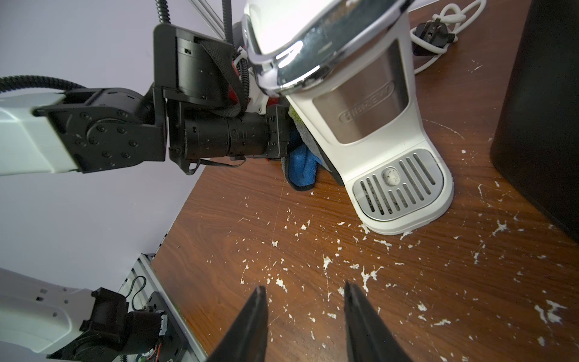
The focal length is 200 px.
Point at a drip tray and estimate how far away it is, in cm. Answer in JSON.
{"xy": [401, 187], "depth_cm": 24.2}
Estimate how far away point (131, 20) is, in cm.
54.6
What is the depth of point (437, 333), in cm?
19.1
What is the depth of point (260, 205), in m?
0.423
